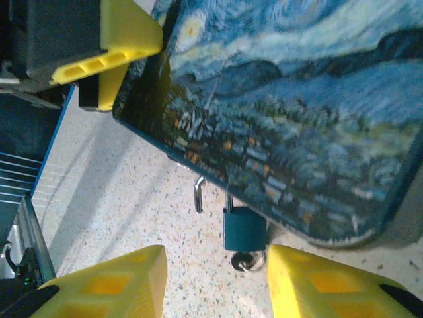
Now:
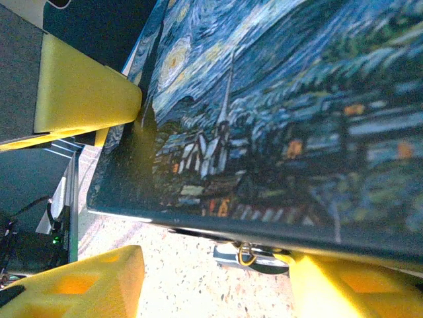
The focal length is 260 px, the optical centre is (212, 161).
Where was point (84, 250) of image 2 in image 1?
hidden
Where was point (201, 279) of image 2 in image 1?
[200, 231]
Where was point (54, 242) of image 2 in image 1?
[26, 283]
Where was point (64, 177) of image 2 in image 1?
[15, 225]
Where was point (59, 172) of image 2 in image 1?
[8, 221]
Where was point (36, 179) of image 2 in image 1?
out of view
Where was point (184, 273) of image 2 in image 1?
[183, 236]
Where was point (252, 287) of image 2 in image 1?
hidden
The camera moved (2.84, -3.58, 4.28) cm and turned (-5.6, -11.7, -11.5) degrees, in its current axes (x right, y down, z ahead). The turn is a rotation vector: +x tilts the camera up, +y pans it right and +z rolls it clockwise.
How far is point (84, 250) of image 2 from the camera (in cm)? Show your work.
Match in image 1: hidden, so can't triangulate
Depth ≈ 33.8 cm
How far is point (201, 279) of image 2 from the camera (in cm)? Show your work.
Match in image 1: (200, 231)
Lens distortion: small
With the camera's turn undone = (200, 231) rotated by (5.6, 11.7, 11.5) degrees = (242, 206)
Parallax in y = 206 - 279 = -73 px
Pixels from centre = 206 - 161 = 45 px
Depth = (focal length × move down - pixels from centre × move ahead) / parallax = (260 × (-3.58) - 45 × 4.28) / (-73) = (-930.8 - 192.6) / (-73) = -1123.4 / (-73) = 15.4 cm
